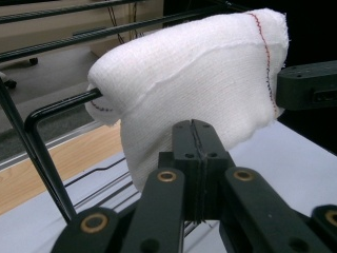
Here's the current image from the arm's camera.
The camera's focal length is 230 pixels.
1. Work out which of the cloth at 196,69 and point 57,84 is closer to the camera. Tell me briefly.
The cloth at 196,69 is closer to the camera.
2. How far is point 263,113 from where the picture was taken (millimetres)? Tell me briefly.
Estimated at 149mm.
3. Give me the depth of point 184,153. In millimetres, please. Tell me briefly.
Roughly 79mm from the viewpoint.
4. I'd like the distance from the camera to point 289,151. In millimetres, please. Tell me briefly.
Depth: 450mm.
5. What distance separates point 242,58 from the camera (millimetres)? Tell me briefly.
Roughly 134mm.
6. What depth would a depth sensor at the camera report for point 254,55 (millimetres)? Tell me briefly.
The depth is 137mm.
7. Q: distance between point 57,84 and the cloth at 196,69 (millimetres)? Tell me briefly.
Approximately 1659mm.
8. What's the distance to point 31,31 from the camera position (millimetres)? Tell me briefly.
I'd estimate 1123mm.
